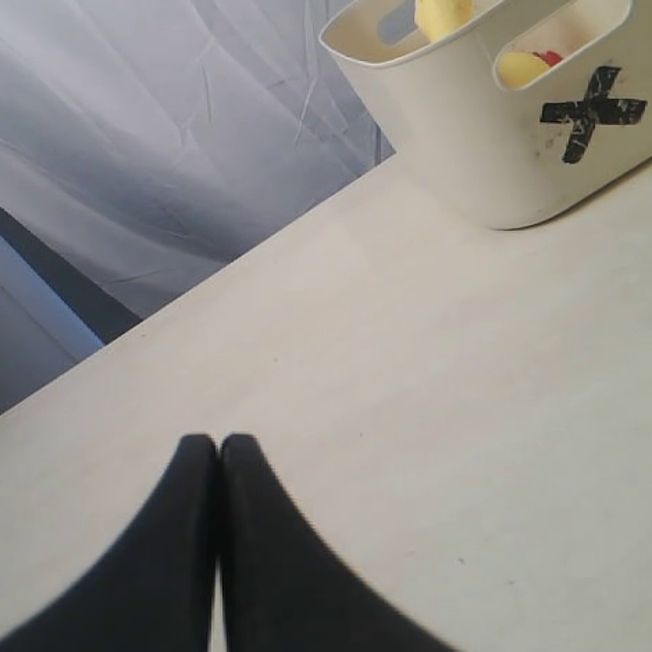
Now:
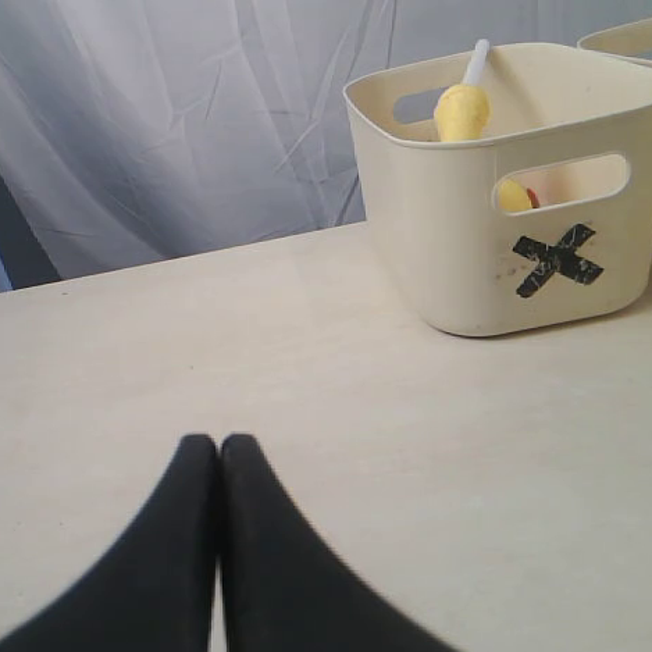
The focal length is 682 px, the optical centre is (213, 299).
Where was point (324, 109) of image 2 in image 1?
[317, 62]
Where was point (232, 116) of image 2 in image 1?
[233, 107]
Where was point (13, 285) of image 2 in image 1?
[104, 342]
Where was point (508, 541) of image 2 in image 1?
[638, 416]
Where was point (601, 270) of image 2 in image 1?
[644, 103]
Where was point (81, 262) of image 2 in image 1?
[155, 298]
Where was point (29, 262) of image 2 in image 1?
[111, 316]
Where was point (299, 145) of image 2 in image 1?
[307, 106]
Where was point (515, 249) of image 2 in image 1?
[542, 120]
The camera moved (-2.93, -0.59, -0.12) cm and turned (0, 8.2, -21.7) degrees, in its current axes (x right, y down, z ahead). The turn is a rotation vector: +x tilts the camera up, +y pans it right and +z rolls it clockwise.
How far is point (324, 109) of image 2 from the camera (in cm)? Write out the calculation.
In image 1: (317, 62)
Lens distortion: small
Corrected for the turn = (317, 62) rotated by (0, -8.2, 21.7) degrees = (299, 103)
Disparity in x = 299 - 324 = -25 px
Pixels from centre = 299 - 213 = 86 px
Depth = (focal length × move right - pixels from centre × move ahead) / disparity = (682 × (-2.93) - 86 × (-0.12)) / (-25) = (-1998.26 - (-10.32)) / (-25) = -1987.94 / (-25) = 79.5 cm
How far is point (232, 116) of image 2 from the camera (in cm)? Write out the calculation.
In image 1: (233, 107)
Lens distortion: small
Corrected for the turn = (233, 107) rotated by (0, -8.2, 21.7) degrees = (207, 110)
Disparity in x = 207 - 232 = -25 px
Pixels from centre = 207 - 213 = -6 px
Depth = (focal length × move right - pixels from centre × move ahead) / disparity = (682 × (-2.93) - (-6) × (-0.12)) / (-25) = (-1998.26 - 0.72) / (-25) = -1998.98 / (-25) = 80.0 cm
